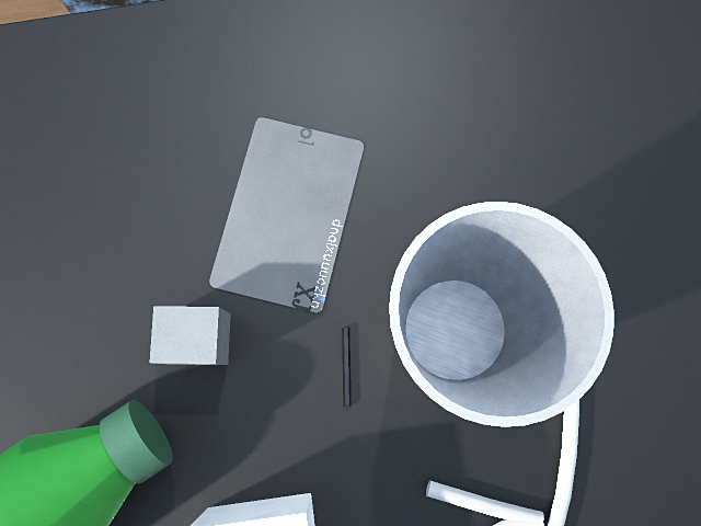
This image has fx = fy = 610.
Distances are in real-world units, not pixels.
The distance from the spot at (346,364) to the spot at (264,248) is 7 cm.
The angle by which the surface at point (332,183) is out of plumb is 90 degrees.
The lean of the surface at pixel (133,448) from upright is 79 degrees.
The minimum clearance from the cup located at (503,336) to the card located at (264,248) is 4 cm.
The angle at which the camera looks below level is 80 degrees.
